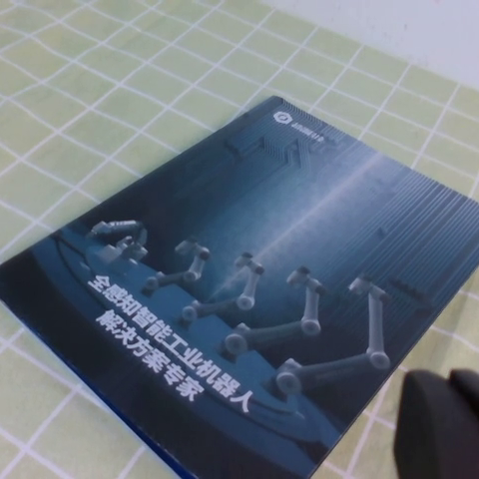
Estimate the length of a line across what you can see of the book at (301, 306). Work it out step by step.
Physical span: about 21.0 cm
Edges: (157, 168), (382, 384)
Span in the image = sqrt((382 - 157)^2 + (384 - 168)^2) = 312 px
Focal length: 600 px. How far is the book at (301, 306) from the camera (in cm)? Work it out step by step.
Distance from the camera = focal length * physical span / span in the image = 600 * 21.0 / 312 = 40.4 cm
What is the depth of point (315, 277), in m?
0.385
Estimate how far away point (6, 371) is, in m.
0.327
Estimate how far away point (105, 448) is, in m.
0.308
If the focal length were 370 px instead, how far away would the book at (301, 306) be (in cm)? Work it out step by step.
Distance from the camera = focal length * physical span / span in the image = 370 * 21.0 / 312 = 24.9 cm
